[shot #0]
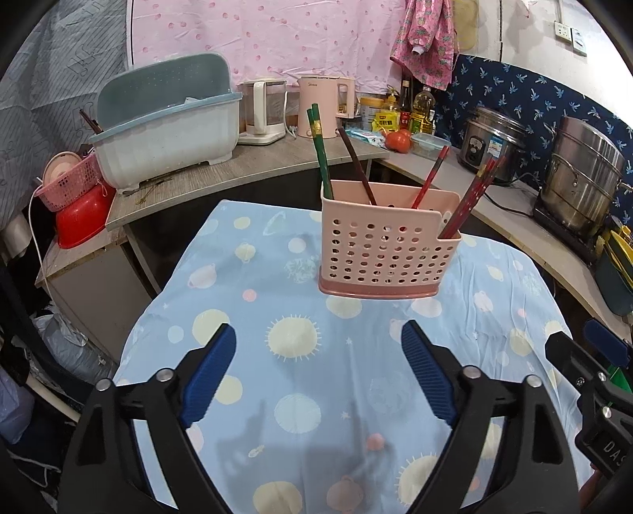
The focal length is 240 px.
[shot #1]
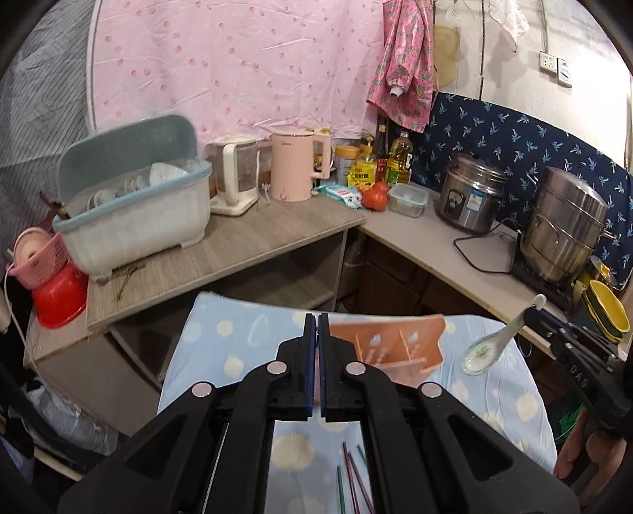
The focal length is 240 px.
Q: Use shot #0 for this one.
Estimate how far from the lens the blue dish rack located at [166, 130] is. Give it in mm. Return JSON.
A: {"answer_mm": 422}
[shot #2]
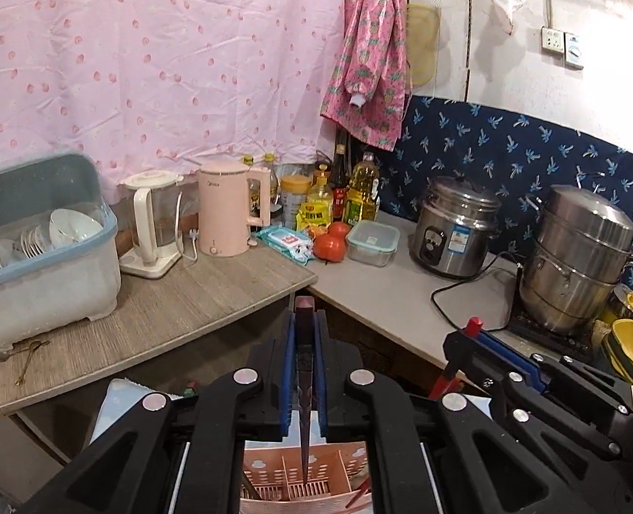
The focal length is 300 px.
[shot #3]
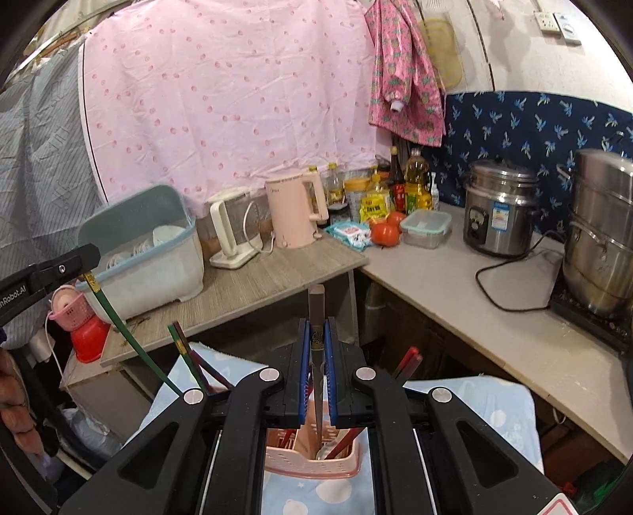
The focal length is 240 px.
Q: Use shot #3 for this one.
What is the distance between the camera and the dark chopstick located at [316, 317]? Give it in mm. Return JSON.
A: {"answer_mm": 116}
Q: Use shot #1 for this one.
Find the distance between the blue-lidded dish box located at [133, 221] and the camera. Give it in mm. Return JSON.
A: {"answer_mm": 400}
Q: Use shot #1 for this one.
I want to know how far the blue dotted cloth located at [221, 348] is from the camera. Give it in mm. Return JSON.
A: {"answer_mm": 391}
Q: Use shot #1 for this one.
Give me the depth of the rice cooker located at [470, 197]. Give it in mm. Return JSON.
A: {"answer_mm": 707}
